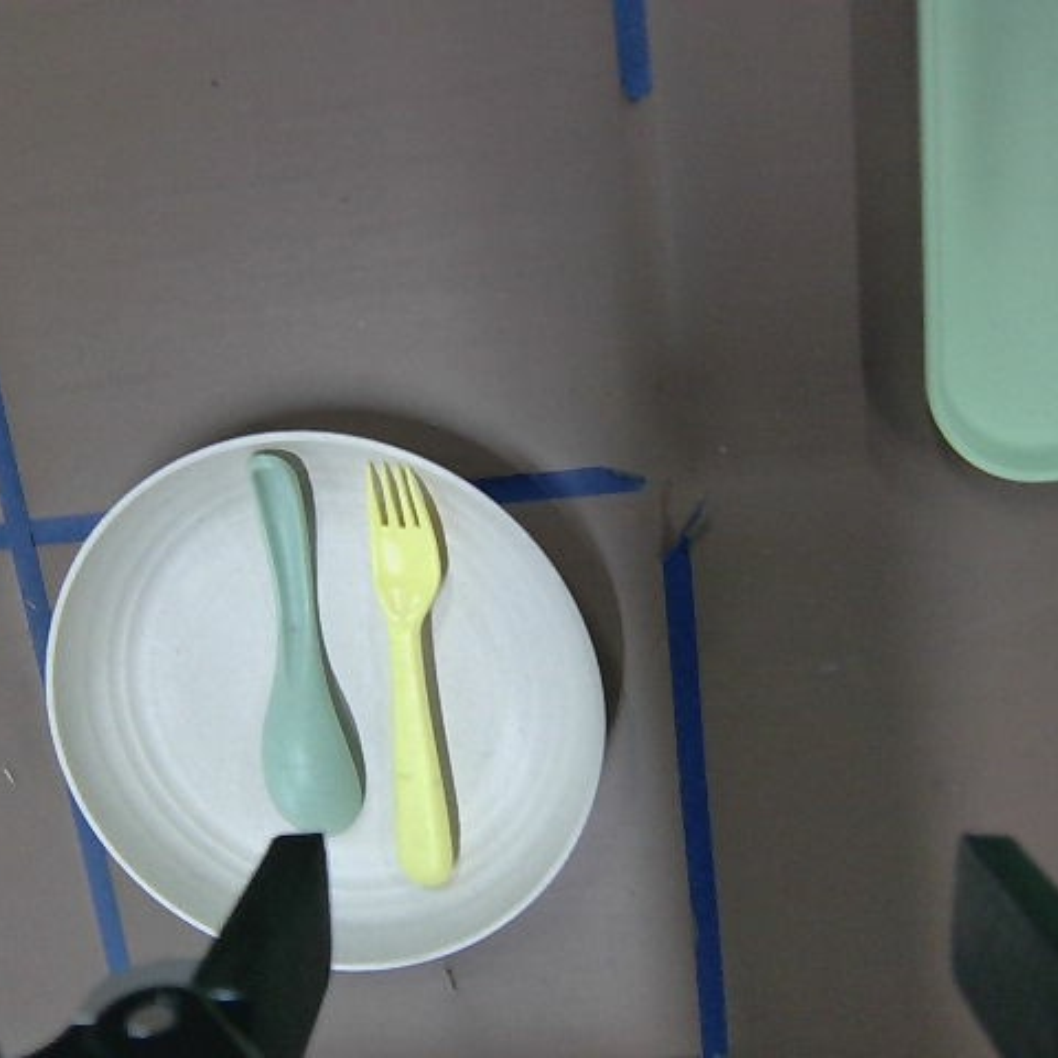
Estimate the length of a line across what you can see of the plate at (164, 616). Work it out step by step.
True span ≈ 19.8 cm
Edge pixels: (54, 621), (598, 771)
Span in the image = √((598 - 54)² + (771 - 621)²) = 564 px
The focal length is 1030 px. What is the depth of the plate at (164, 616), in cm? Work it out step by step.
Depth = focal length × true span / span in the image = 1030 × 19.8 / 564 = 36.2 cm
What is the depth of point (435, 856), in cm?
38.6
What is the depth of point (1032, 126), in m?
0.320
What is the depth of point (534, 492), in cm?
36.4
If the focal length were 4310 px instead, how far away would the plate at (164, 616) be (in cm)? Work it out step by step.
Depth = focal length × true span / span in the image = 4310 × 19.8 / 564 = 151.3 cm
